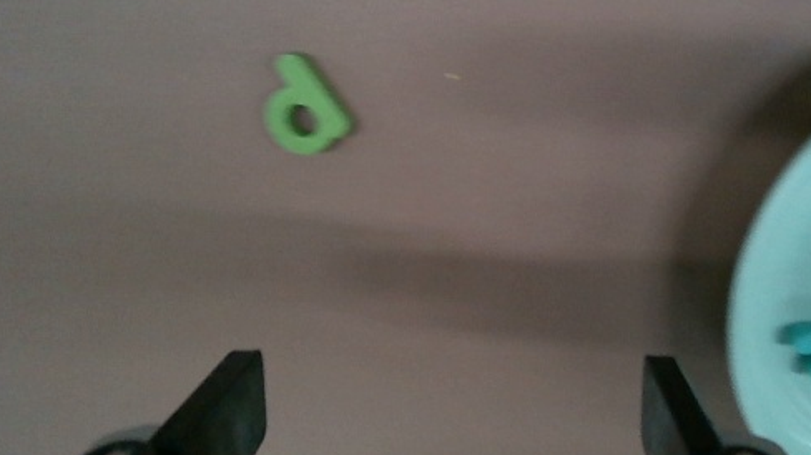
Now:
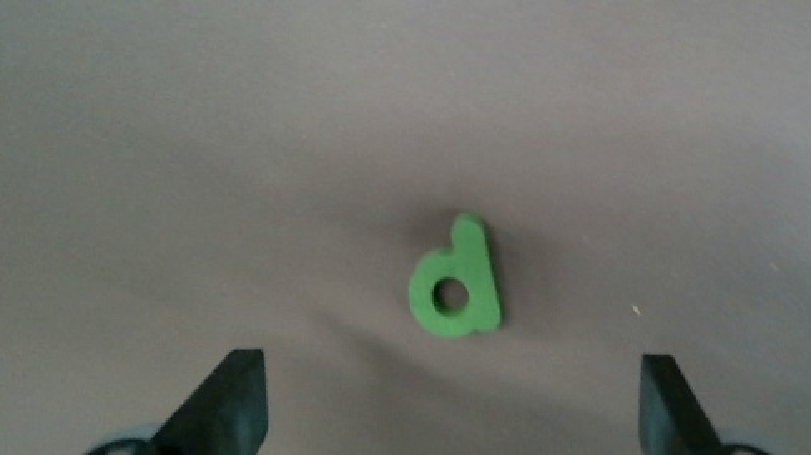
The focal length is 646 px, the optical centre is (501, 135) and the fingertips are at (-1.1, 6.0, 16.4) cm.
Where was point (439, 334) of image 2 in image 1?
[306, 152]
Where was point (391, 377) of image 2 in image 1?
[280, 200]
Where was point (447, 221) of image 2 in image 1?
[275, 63]
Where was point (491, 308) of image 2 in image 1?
[338, 119]
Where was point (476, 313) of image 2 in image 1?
[328, 126]
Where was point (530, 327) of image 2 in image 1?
[378, 123]
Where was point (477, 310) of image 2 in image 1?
[329, 123]
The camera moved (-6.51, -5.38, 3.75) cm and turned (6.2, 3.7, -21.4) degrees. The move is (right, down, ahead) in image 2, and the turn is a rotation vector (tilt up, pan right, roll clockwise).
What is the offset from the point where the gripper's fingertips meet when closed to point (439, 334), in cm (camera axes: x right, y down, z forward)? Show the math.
Same point in image 1: (306, 152)
Lens distortion: small
Corrected for the turn = (306, 152) rotated by (-6.2, -3.7, 21.4) degrees = (254, 140)
Parallax in y = 140 − 334 = -194 px
Pixels from centre = 140 − 135 = 5 px
Depth = (focal length × move down − pixels from centre × move ahead) ÷ parallax = (646 × (-5.38) − 5 × 3.75) ÷ (-194) = (-3475.48 − 18.75) ÷ (-194) = -3494.23 ÷ (-194) = 18.0 cm
Right of the camera = (x − centre x) × depth ÷ focal length = (439 − 501) × 18.0 ÷ 646 = -1.7 cm
Down from the camera = (y − centre y) × depth ÷ focal length = (334 − 135) × 18.0 ÷ 646 = 5.5 cm
Offset = (right, down, depth) − fingertips = (-1.7, 5.5, 18.0) − (-1.1, 6.0, 16.4) = (-0.6, -0.5, 1.6) cm
Between the fingers? no
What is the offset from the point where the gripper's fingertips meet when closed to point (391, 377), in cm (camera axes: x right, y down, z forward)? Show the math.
Same point in image 1: (280, 200)
Lens distortion: small
Corrected for the turn = (280, 200) rotated by (-6.2, -3.7, 21.4) degrees = (209, 176)
Parallax in y = 176 − 377 = -201 px
Pixels from centre = 176 − 135 = 41 px
Depth = (focal length × move down − pixels from centre × move ahead) ÷ parallax = (646 × (-5.38) − 41 × 3.75) ÷ (-201) = (-3475.48 − 153.75) ÷ (-201) = -3629.23 ÷ (-201) = 18.1 cm
Right of the camera = (x − centre x) × depth ÷ focal length = (391 − 501) × 18.1 ÷ 646 = -3.1 cm
Down from the camera = (y − centre y) × depth ÷ focal length = (377 − 135) × 18.1 ÷ 646 = 6.8 cm
Offset = (right, down, depth) − fingertips = (-3.1, 6.8, 18.1) − (-1.1, 6.0, 16.4) = (-2.0, 0.8, 1.7) cm
Between the fingers? no
